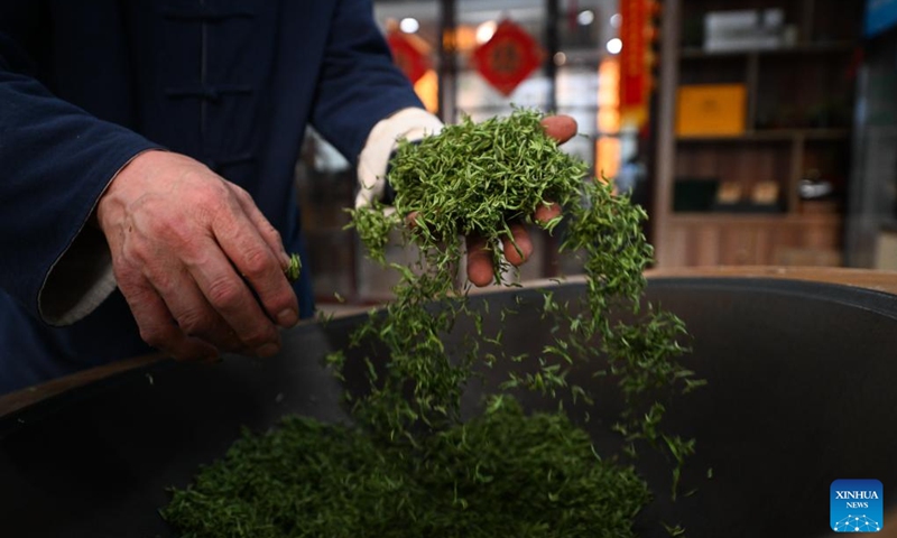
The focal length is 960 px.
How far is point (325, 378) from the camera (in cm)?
154.2
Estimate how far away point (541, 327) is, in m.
1.564
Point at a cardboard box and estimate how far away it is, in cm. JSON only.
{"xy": [711, 110], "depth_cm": 384.0}
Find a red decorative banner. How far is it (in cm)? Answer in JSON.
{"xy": [507, 57], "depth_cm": 441.6}
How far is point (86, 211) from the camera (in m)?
1.268
